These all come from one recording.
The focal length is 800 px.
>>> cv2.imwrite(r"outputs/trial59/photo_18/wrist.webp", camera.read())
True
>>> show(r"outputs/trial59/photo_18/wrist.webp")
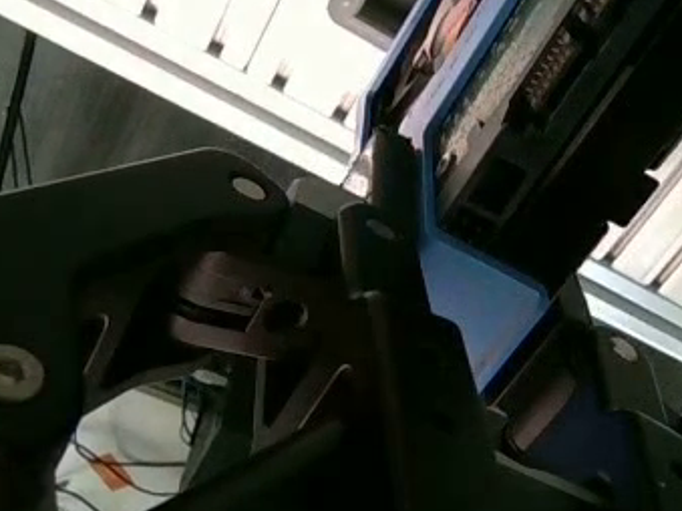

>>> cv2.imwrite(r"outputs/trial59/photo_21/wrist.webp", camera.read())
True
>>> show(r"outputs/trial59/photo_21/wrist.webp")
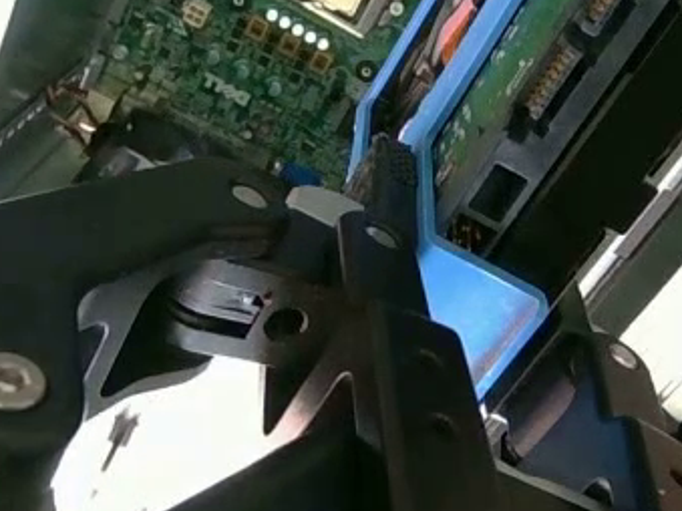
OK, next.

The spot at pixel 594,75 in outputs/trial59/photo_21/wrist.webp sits 12.1 centimetres from the camera.
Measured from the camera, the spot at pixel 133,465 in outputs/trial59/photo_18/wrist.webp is 152.5 centimetres away.
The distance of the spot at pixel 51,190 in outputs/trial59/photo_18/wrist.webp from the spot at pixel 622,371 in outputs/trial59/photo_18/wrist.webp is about 8.3 centimetres.
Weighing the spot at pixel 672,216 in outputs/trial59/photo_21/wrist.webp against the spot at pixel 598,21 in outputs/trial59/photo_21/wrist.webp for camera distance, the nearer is the spot at pixel 598,21 in outputs/trial59/photo_21/wrist.webp.
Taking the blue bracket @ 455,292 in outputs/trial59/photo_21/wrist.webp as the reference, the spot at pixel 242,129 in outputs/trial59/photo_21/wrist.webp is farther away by 32.3 centimetres.
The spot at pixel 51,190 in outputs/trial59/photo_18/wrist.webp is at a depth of 9.4 centimetres.
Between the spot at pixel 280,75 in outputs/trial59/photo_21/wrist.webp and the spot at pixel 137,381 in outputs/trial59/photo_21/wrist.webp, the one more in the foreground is the spot at pixel 137,381 in outputs/trial59/photo_21/wrist.webp.
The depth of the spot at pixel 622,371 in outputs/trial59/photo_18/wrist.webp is 11.8 centimetres.
